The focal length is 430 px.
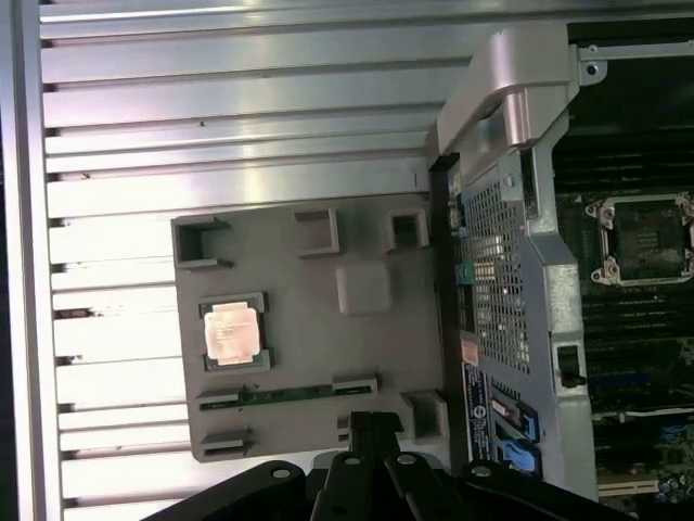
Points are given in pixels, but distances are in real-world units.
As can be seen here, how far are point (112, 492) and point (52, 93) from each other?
349 mm

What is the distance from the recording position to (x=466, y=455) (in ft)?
1.16

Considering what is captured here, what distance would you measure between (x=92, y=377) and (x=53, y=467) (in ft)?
0.27

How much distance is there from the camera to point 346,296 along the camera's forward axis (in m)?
0.35

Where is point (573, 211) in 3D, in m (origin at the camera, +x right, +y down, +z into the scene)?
(0.192, -0.047, 0.360)

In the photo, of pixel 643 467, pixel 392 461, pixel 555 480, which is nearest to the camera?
pixel 392 461

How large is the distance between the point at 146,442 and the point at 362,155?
309 mm

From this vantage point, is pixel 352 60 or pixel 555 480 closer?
pixel 555 480

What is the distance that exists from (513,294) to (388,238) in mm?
121

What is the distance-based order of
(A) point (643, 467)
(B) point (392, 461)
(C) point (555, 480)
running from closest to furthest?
(B) point (392, 461)
(C) point (555, 480)
(A) point (643, 467)

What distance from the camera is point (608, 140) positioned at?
36.4cm

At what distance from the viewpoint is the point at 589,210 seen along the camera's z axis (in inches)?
14.25

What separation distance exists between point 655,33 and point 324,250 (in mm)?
232

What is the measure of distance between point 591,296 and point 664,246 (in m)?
0.08

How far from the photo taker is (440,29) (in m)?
0.38

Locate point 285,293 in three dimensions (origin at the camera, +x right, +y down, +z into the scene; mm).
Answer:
(-50, 23, 365)

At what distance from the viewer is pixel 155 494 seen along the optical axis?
0.36 m

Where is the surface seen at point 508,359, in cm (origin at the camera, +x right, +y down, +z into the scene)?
(10.0, 5.7, 26.2)

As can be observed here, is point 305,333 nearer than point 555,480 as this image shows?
No

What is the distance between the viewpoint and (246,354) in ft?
1.14

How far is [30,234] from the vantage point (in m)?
0.37

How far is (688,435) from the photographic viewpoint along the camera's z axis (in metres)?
0.36

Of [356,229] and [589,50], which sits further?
[356,229]
